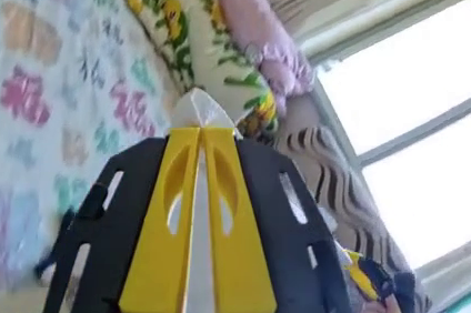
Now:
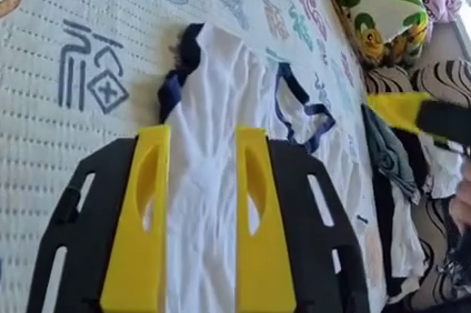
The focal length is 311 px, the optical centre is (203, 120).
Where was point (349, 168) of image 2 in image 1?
hidden
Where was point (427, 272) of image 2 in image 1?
out of view
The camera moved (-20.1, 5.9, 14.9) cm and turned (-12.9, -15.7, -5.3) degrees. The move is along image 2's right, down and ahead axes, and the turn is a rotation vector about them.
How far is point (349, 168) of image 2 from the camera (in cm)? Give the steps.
In image 1: hidden, so can't triangulate
Depth ≈ 57.4 cm
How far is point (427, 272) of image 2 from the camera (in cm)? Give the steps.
In image 1: out of view, so can't triangulate
Depth ≈ 83.4 cm
